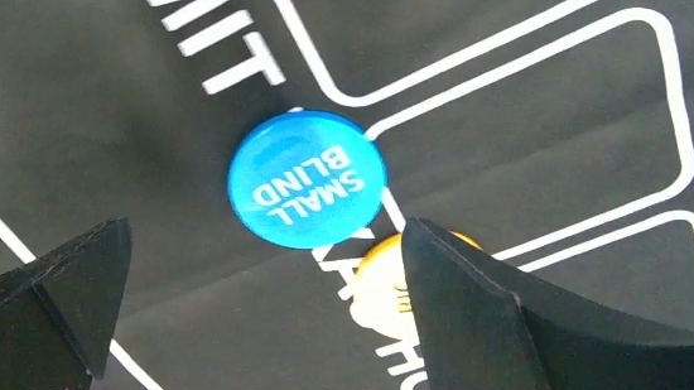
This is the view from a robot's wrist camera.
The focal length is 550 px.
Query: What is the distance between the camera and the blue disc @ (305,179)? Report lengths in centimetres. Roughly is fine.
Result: 17
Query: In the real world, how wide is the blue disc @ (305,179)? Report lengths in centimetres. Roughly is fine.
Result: 5
